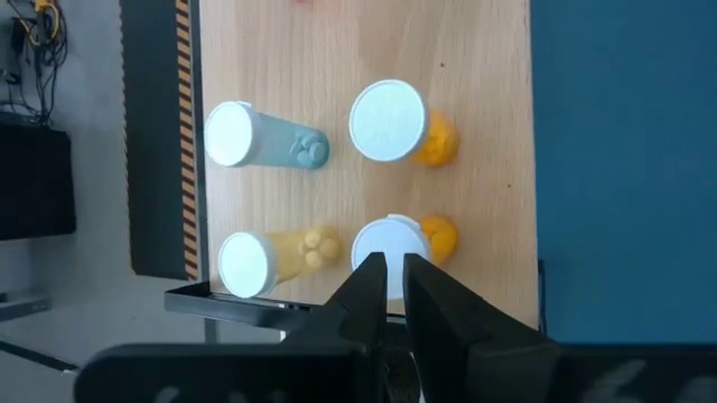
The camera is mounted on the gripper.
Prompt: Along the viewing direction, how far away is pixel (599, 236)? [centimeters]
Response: 26.9 cm.

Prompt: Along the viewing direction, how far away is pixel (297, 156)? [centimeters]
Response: 17.8 cm.

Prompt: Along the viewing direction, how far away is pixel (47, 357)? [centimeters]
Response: 242.7 cm.

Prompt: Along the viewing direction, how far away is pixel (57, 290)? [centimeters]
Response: 232.9 cm.

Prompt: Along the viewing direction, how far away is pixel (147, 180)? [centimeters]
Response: 187.2 cm.

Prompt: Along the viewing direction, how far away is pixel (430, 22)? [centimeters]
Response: 17.1 cm.

